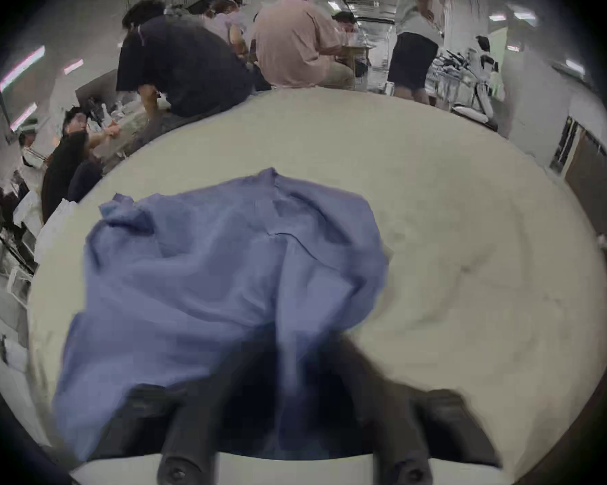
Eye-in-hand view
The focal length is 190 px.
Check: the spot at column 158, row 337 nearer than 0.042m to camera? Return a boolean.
false
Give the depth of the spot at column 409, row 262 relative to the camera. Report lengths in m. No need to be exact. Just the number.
0.14
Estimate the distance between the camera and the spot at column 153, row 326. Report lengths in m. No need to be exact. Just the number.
0.10
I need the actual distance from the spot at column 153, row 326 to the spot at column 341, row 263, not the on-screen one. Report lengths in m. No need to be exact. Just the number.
0.14
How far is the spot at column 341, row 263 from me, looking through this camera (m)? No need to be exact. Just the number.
0.13
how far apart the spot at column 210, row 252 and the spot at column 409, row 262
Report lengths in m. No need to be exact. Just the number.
0.15
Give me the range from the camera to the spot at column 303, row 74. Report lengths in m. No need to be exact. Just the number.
0.84
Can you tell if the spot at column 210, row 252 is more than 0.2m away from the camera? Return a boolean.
false
